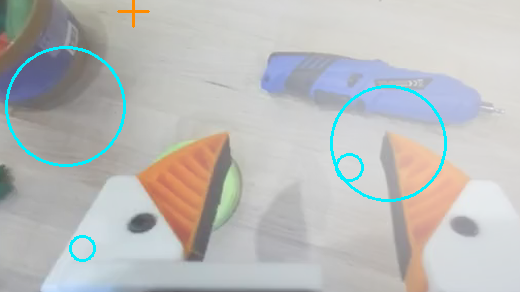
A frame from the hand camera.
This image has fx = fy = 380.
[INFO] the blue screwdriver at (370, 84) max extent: 8.8 inches
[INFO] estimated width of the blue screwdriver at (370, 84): 2.0 inches
